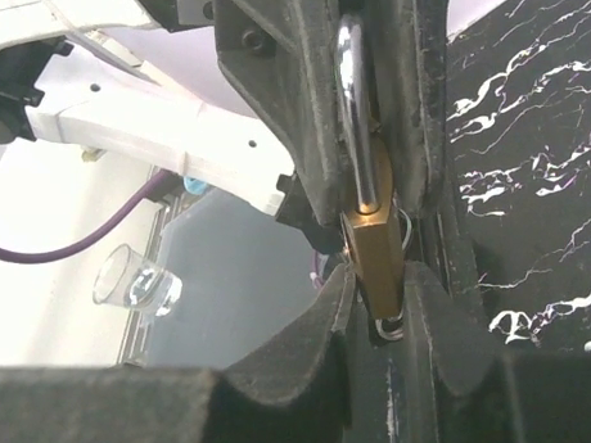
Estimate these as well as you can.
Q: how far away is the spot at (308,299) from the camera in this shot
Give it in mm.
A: 612 mm
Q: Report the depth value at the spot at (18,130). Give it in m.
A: 0.434 m
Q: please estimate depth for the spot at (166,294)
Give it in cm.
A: 85.6 cm
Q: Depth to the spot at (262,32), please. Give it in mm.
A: 157 mm
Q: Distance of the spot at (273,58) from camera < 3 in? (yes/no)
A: no
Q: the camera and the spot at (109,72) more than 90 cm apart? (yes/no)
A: no
